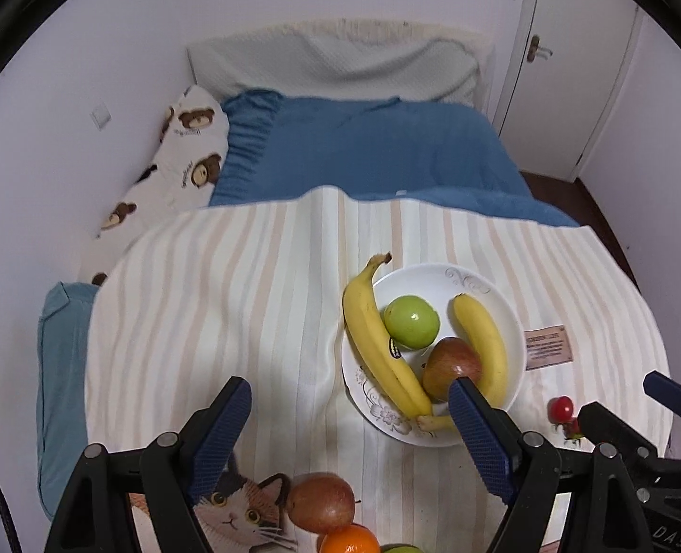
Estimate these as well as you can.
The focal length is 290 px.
sensor-to-point (514, 289) distance (m): 0.324
measured depth of point (555, 201) (m): 1.539
sensor-to-point (155, 167) distance (m): 0.890
point (139, 162) observed depth (m): 0.889
